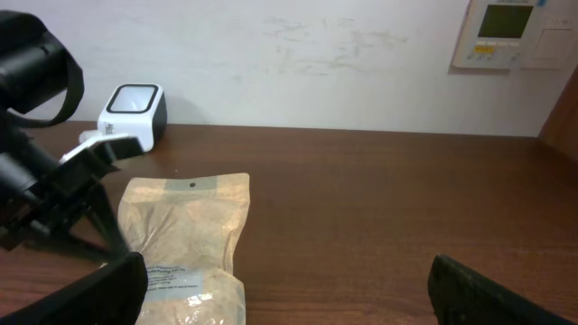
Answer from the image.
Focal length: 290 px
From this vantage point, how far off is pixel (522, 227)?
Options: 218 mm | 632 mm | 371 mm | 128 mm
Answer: 371 mm
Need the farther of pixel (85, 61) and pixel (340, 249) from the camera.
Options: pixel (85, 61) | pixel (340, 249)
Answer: pixel (85, 61)
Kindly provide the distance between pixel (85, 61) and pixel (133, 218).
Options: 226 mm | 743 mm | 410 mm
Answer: 410 mm
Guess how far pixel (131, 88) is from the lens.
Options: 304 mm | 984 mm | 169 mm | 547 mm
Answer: 547 mm
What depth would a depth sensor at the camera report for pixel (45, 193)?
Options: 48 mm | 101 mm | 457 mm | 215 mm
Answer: 215 mm
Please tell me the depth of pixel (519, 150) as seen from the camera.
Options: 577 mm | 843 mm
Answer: 577 mm
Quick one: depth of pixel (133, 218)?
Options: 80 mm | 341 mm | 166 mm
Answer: 341 mm
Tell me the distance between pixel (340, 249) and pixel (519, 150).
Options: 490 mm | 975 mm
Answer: 490 mm
